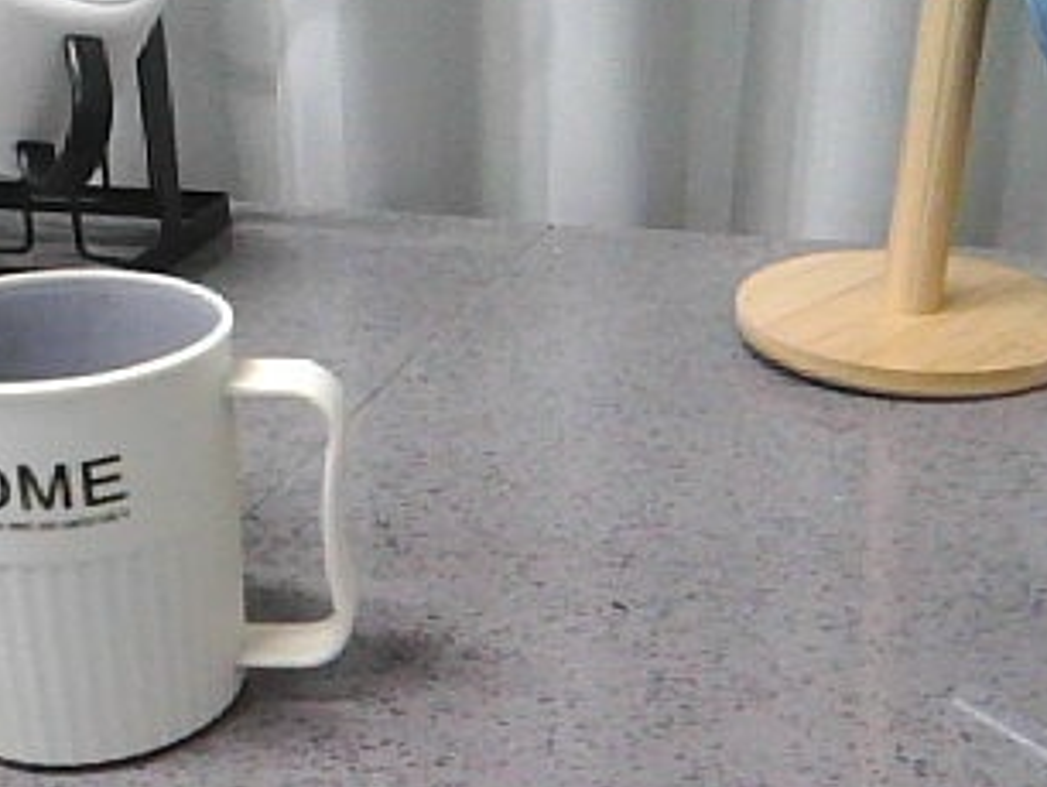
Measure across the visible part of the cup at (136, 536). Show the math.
Real size: about 11.4 cm
Edge pixels: (75, 272), (182, 736)
Size in the image = sqrt((182 - 75)^2 + (736 - 272)^2) = 476 px
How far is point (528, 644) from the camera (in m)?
0.441
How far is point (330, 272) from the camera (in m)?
0.734
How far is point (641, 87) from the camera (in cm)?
78.3
